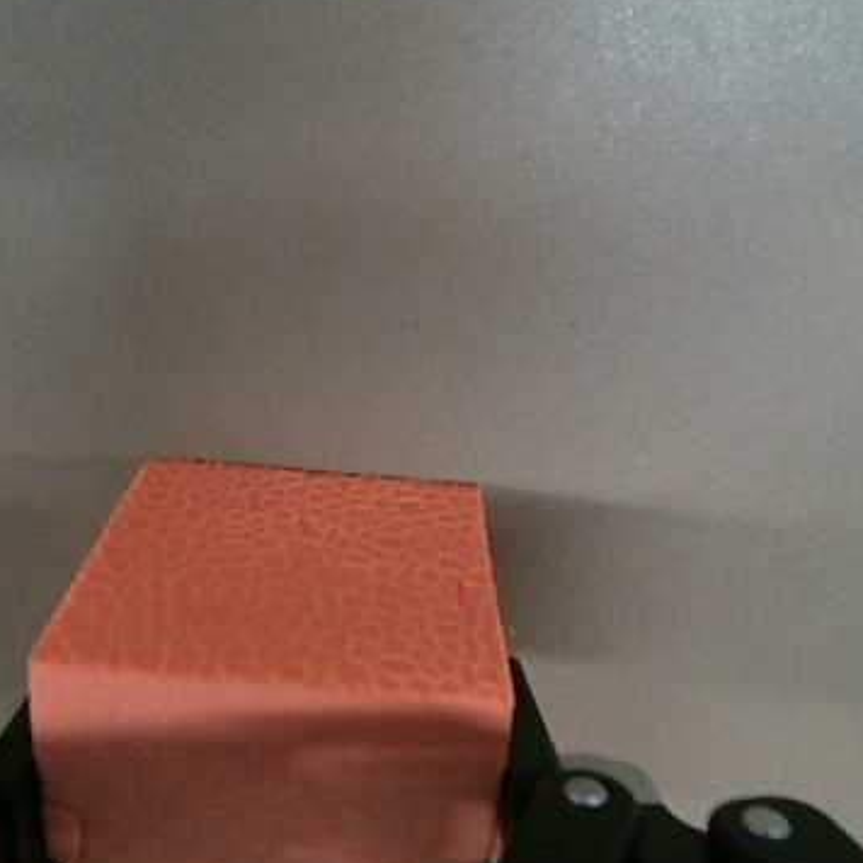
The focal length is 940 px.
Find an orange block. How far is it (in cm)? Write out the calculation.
Pixel: (275, 704)
Edges: (32, 698), (510, 698)
Apparent span = 510 − 32 = 478 px
Actual span ≈ 6.0 cm
Depth = focal length × actual span ÷ apparent span = 940 × 6.0 ÷ 478 = 11.8 cm
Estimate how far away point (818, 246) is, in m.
0.145
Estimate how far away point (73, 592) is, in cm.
13.1
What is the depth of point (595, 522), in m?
0.164
